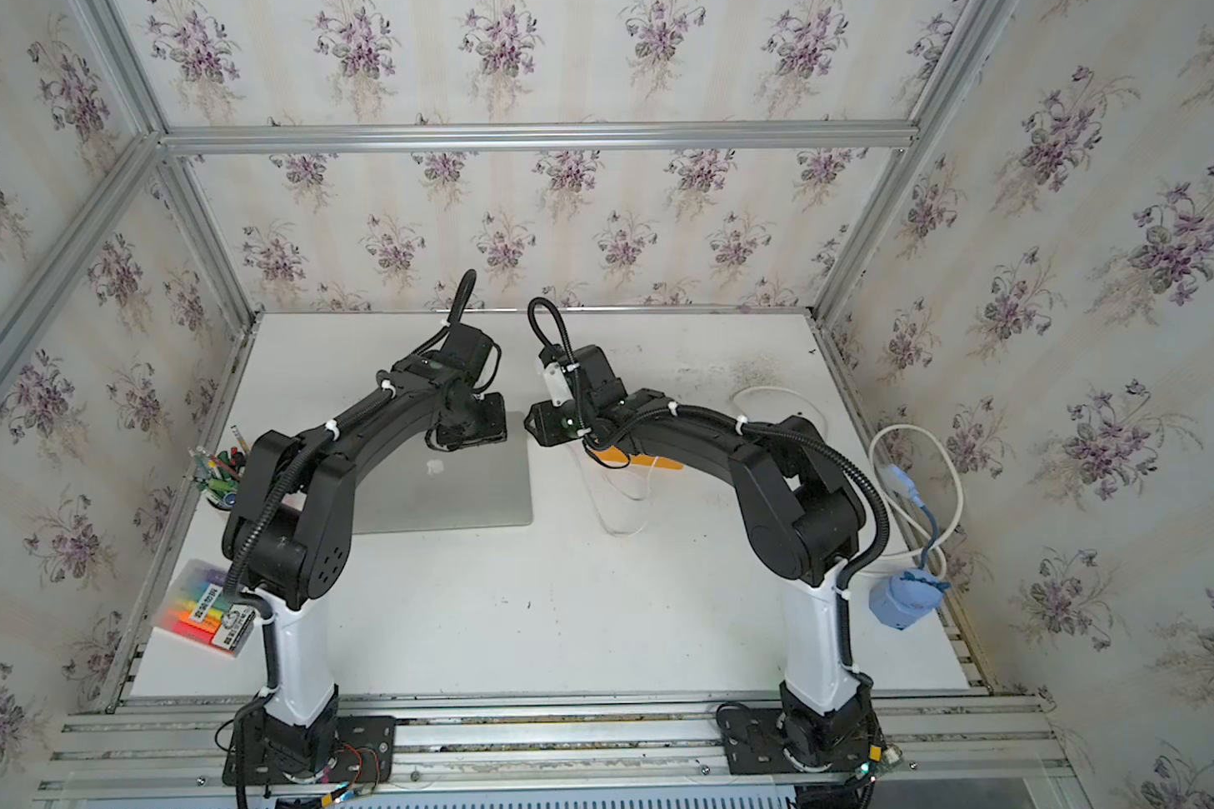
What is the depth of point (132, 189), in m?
0.85
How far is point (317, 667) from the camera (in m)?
0.62
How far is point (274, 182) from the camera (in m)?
1.03
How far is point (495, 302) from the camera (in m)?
1.23
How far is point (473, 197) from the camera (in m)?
1.08
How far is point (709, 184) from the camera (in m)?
1.07
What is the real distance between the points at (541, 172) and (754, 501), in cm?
70.2
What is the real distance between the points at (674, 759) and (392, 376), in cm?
57.3
